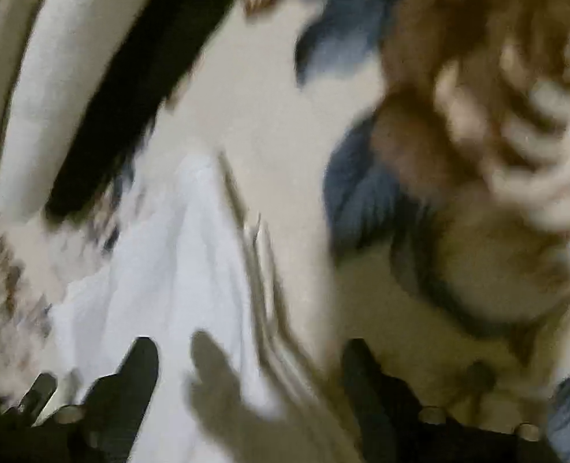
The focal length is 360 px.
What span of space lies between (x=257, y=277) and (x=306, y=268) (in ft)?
0.10

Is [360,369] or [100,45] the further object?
[100,45]

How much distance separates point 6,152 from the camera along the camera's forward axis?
0.721 ft

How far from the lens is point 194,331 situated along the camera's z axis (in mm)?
216

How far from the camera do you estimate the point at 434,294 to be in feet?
0.46

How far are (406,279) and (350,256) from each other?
28 millimetres

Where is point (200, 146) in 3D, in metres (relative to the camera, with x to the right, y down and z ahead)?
(-0.050, -0.051, 0.205)

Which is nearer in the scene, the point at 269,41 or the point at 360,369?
the point at 360,369

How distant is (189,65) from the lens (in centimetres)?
20.7

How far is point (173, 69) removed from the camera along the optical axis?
211 millimetres

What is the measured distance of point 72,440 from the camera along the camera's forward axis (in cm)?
5.9

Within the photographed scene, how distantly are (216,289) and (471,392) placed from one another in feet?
0.49

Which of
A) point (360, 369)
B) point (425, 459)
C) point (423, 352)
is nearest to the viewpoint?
point (425, 459)

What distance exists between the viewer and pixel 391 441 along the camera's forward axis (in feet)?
0.22

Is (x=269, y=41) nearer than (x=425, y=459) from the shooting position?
No

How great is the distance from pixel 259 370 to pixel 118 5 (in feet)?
0.74

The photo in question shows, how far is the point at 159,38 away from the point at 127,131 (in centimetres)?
8.1

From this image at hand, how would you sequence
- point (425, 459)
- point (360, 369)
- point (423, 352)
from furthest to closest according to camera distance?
point (423, 352) > point (360, 369) > point (425, 459)

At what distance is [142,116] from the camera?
0.24 metres

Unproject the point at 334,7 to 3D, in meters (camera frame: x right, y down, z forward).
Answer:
(0.026, -0.105, 0.143)

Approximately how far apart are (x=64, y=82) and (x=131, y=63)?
1.85 inches

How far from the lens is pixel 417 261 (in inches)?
5.69

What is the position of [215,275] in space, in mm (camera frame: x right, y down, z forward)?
(-40, 25, 202)
